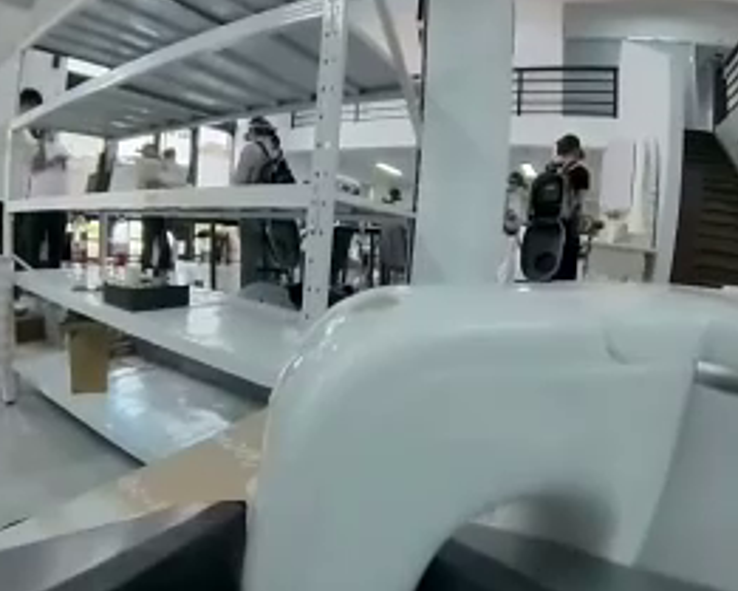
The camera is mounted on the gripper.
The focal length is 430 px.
- Give the depth of the spot at pixel column 377, row 123 relative to the camera.
A. 5.38 meters B. 11.41 meters C. 3.69 meters D. 7.83 meters
- D.
- Determine whether the spot at pixel column 72, row 289 or the spot at pixel column 501, row 176 is closer to the camera.
A. the spot at pixel column 72, row 289 B. the spot at pixel column 501, row 176
- B.
- What is the true 3D distance from the spot at pixel column 377, row 123 to the spot at pixel column 72, row 289?
A. 0.91 meters B. 7.26 meters C. 3.63 meters D. 1.81 meters
- B.
